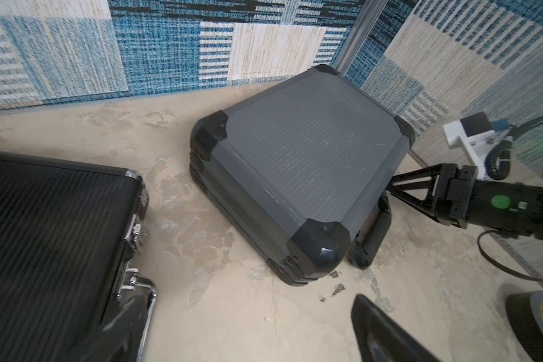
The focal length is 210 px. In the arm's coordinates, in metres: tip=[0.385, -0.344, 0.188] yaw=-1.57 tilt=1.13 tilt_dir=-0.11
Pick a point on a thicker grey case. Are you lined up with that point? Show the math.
Thicker grey case: pixel (309, 157)
Spot straight below the gripper: (213, 333)
Gap right in the picture ~ 0.091 m
Gap up in the picture ~ 0.164 m
Picture right, in the arm's axes = (cos(yaw), sin(yaw)) = (cos(-1.57), sin(-1.57)) = (0.001, -1.000)
Picture up, in the arm's axes = (-sin(yaw), cos(yaw)) = (1.000, 0.001)
Move = gap right * picture right + gap up * picture up = 0.091 * (0.001, -1.000) + 0.164 * (1.000, 0.001) = (0.164, -0.091) m
Goal = tip + move = (0.385, -0.344) + (0.164, -0.091) = (0.549, -0.435) m
Distance to move = sqrt(0.164**2 + (-0.091)**2) = 0.188 m
Lined up (within 0.02 m)? 0.188 >= 0.02, so no
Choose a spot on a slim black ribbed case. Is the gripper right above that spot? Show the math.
Slim black ribbed case: pixel (38, 229)
Spot straight below the gripper: (213, 333)
Gap right in the picture ~ -0.160 m
Gap up in the picture ~ 0.061 m
Picture right, in the arm's axes = (cos(yaw), sin(yaw)) = (cos(-1.57), sin(-1.57)) = (0.001, -1.000)
Picture up, in the arm's axes = (-sin(yaw), cos(yaw)) = (1.000, 0.001)
Move = gap right * picture right + gap up * picture up = -0.160 * (0.001, -1.000) + 0.061 * (1.000, 0.001) = (0.061, 0.160) m
Goal = tip + move = (0.385, -0.344) + (0.061, 0.160) = (0.446, -0.184) m
Distance to move = sqrt(0.061**2 + 0.160**2) = 0.171 m
Lined up (within 0.02 m)? 0.171 >= 0.02, so no
